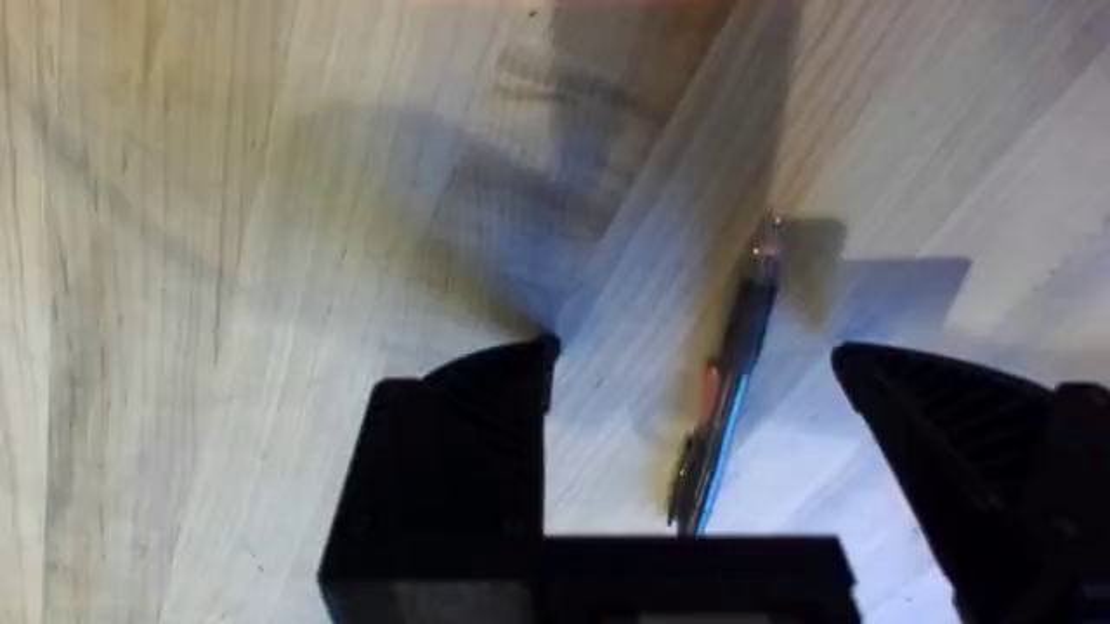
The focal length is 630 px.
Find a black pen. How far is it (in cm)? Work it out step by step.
Location: (699, 470)
Endpoints: (708, 370), (748, 382)
Size in the image = √((748 − 708)² + (382 − 370)²) = 42 px
Actual size ≈ 1.4 cm
Depth = focal length × actual size / size in the image = 630 × 1.4 / 42 = 21.0 cm
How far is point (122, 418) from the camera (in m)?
0.213
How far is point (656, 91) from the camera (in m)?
0.160
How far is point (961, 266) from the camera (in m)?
0.196
